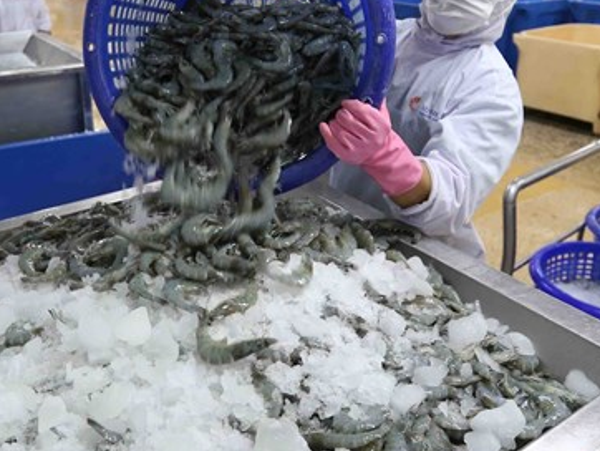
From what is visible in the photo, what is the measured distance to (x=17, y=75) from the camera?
9.76ft

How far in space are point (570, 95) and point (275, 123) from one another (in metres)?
5.41

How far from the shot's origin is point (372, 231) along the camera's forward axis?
1.77 m

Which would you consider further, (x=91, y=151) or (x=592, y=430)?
(x=91, y=151)

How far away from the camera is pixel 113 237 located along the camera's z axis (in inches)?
64.6

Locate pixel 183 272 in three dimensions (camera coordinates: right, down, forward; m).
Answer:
(-0.25, 0.10, 1.48)

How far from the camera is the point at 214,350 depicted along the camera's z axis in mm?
1276

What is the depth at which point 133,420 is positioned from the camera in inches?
45.5

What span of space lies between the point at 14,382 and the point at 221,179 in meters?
0.58

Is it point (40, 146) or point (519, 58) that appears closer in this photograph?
point (40, 146)

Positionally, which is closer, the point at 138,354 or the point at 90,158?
the point at 138,354

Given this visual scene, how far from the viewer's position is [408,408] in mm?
1222

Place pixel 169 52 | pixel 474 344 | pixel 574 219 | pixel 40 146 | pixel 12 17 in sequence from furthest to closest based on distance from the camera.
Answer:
1. pixel 12 17
2. pixel 574 219
3. pixel 40 146
4. pixel 169 52
5. pixel 474 344

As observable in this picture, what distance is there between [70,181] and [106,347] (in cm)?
159

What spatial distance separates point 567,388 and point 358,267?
51 centimetres

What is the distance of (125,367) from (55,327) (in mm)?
214

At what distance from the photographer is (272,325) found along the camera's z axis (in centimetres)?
138

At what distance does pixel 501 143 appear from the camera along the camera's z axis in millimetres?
1845

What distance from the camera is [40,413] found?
45.5 inches

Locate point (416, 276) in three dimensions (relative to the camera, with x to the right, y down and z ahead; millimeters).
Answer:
(270, 116, 1588)

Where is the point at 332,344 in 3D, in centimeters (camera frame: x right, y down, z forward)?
(6, 23, 135)

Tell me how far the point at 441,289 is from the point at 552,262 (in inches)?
54.1

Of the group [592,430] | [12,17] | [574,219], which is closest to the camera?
[592,430]
